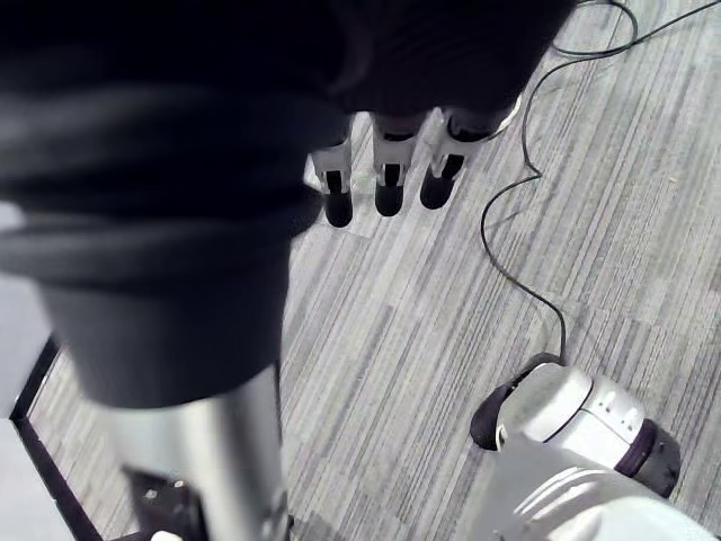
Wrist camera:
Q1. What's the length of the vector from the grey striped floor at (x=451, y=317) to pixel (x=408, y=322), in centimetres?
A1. 8.9 centimetres

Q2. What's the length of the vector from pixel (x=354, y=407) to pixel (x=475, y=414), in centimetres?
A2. 24.7 centimetres

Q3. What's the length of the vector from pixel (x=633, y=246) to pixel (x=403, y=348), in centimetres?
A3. 43.6 centimetres

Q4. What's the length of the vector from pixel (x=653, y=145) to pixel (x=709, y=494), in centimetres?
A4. 54.9 centimetres

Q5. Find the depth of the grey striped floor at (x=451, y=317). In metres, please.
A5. 0.683 metres

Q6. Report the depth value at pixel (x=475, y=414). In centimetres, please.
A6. 61.5 centimetres

